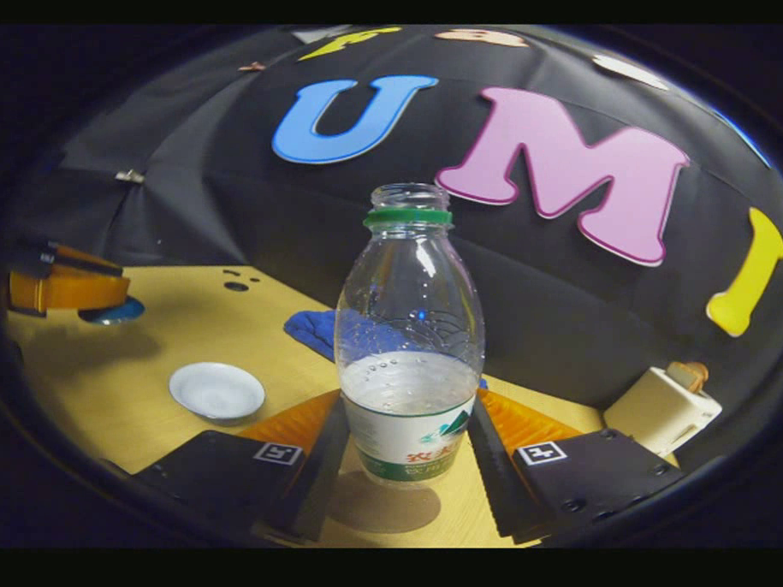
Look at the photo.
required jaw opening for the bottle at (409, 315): 6.0 cm
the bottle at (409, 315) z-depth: 9.7 cm
